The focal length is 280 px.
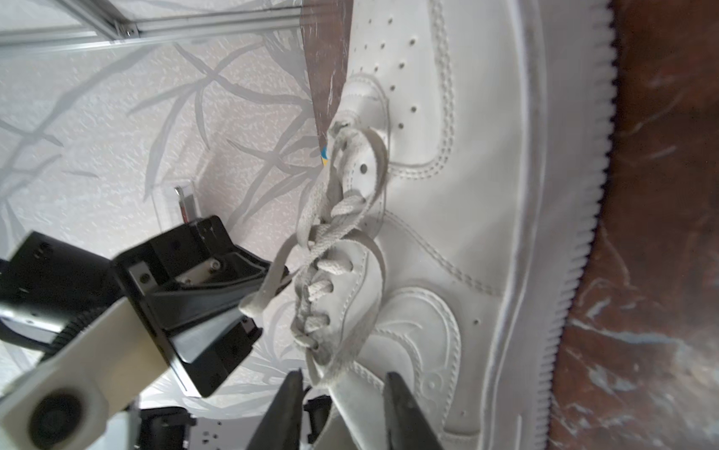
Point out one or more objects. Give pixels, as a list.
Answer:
- lace strand (348, 351)

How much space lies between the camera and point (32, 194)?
1.979ft

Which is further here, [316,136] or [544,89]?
[316,136]

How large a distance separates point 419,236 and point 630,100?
7.1 cm

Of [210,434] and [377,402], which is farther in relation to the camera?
[210,434]

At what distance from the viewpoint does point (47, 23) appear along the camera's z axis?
513 mm

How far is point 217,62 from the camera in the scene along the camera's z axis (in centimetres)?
65.1

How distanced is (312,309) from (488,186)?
9.1 cm

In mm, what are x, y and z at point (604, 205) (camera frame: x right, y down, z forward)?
(81, -6, 100)

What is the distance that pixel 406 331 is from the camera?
118 mm

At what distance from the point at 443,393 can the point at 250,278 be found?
0.352ft

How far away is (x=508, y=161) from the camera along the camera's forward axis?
9.3 centimetres

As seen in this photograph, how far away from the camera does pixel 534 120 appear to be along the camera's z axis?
0.087 m

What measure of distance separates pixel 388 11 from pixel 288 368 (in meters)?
0.935

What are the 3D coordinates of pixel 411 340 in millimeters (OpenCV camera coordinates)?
(20, 44, 118)

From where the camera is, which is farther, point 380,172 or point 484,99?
point 380,172

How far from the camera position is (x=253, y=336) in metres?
0.225

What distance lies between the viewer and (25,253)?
0.579 ft
